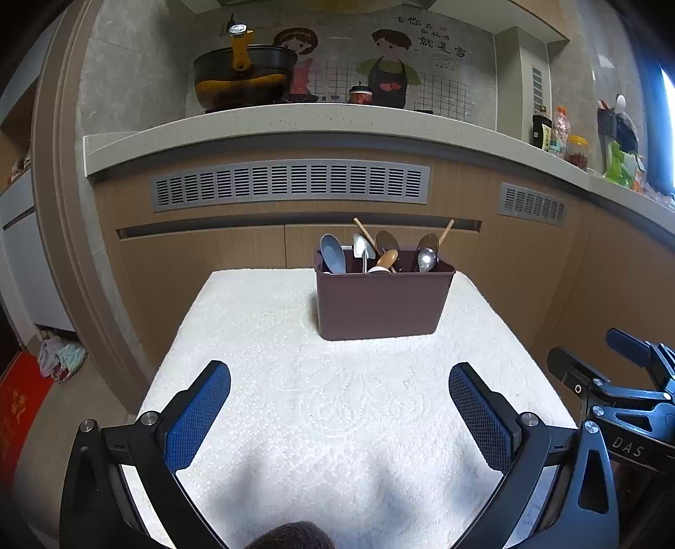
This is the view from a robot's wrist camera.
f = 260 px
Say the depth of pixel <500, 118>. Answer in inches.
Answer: 32 inches from the camera.
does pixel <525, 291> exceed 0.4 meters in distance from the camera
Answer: Yes.
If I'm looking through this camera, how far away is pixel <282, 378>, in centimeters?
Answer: Looks like 29 centimeters.
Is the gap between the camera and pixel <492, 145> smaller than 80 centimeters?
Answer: Yes.
